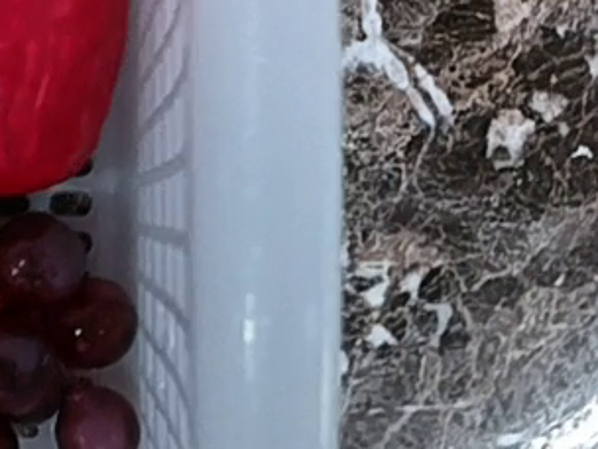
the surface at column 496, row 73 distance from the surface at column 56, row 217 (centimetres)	12
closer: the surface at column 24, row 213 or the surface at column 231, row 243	surface at column 231, row 243
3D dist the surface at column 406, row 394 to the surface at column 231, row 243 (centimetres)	13
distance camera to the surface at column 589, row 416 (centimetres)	18
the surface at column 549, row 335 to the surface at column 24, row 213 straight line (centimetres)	14
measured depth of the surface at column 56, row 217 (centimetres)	13
